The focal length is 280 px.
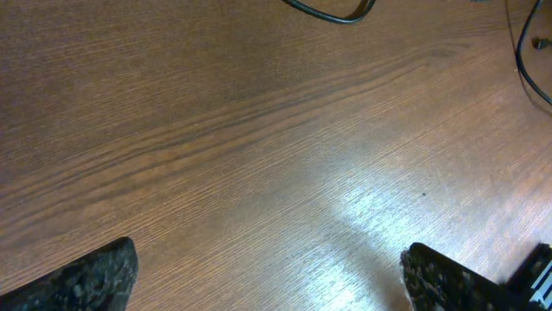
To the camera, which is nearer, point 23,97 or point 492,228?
point 23,97

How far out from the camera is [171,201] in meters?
0.21

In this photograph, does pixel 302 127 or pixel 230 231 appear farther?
pixel 302 127

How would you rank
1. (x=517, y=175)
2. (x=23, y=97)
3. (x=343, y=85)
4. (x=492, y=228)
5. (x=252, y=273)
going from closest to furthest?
(x=23, y=97)
(x=252, y=273)
(x=343, y=85)
(x=492, y=228)
(x=517, y=175)

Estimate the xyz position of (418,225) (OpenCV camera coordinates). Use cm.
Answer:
(16.2, 7.9, 31.8)

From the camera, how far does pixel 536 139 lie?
0.44 m

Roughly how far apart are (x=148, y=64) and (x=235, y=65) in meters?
0.07

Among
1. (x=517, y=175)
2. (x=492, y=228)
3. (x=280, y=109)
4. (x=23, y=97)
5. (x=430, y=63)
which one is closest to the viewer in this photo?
(x=23, y=97)

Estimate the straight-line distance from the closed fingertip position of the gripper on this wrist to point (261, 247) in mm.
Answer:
151

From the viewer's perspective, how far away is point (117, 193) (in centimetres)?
19.8

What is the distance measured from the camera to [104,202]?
0.635 feet

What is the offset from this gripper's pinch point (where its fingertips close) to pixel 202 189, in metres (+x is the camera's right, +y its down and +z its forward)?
(-0.058, -0.007, 0.126)

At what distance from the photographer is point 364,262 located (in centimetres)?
28.3

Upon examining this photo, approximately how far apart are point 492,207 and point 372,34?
288 mm

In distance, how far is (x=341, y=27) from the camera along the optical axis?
0.29 meters

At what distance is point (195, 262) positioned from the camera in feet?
0.71

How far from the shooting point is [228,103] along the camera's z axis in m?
0.23

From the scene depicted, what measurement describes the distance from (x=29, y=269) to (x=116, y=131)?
0.329 ft

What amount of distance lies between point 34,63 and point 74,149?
0.06 m

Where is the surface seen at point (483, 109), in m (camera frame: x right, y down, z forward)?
(0.288, -0.065, 0.386)

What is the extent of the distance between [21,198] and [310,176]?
8.37 inches

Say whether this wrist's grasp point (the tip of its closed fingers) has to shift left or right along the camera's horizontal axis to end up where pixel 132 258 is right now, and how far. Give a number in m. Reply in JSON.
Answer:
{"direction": "left", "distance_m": 0.047}

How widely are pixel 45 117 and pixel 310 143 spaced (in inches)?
8.02

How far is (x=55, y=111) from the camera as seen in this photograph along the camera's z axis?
0.610 ft

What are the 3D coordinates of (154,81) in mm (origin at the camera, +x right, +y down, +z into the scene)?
(-93, -57, 213)

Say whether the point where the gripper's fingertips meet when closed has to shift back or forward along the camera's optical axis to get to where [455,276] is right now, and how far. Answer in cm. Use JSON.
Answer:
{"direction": "back", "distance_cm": 2.3}

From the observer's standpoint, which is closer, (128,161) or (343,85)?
(128,161)
